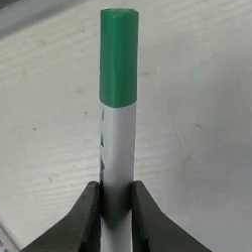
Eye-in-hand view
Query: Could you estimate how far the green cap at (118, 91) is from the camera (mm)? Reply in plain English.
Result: In this image, the depth of the green cap at (118, 91) is roughly 128 mm.
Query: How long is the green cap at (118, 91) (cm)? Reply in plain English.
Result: Judging from the image, the green cap at (118, 91) is about 3.1 cm long.
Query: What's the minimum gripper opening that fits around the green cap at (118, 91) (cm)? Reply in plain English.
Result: The green cap at (118, 91) measures 1.2 cm across.
